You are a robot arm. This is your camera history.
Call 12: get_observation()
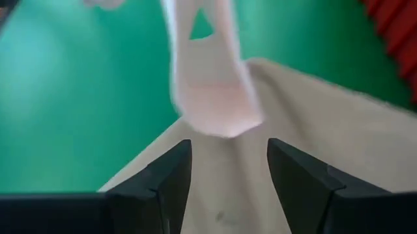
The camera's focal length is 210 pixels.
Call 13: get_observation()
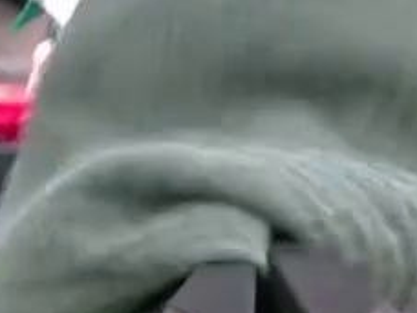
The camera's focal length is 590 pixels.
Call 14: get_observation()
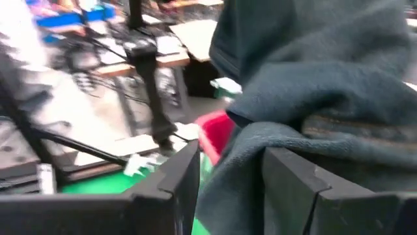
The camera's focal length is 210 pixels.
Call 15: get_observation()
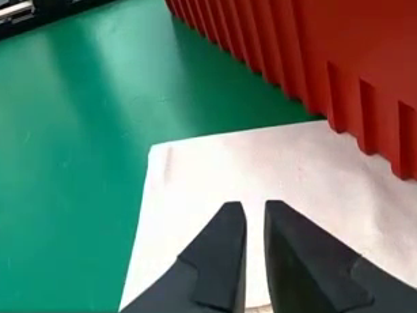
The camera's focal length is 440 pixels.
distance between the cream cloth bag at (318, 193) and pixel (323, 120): 3.3 in
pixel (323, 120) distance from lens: 13.8 in
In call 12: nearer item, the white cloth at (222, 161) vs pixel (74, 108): the white cloth at (222, 161)
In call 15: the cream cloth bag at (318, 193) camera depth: 11.4 in
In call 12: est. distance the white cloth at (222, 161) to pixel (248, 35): 7.0 in
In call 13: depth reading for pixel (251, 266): 3.4 in
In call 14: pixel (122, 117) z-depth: 94.5 in
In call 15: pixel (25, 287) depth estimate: 11.2 in
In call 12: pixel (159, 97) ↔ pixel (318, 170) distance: 7.7 in
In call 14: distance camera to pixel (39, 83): 100.4 in
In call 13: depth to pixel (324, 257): 3.6 in
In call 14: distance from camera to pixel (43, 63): 103.4 in
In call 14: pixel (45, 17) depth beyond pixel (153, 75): 76.4 in
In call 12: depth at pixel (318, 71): 9.4 in
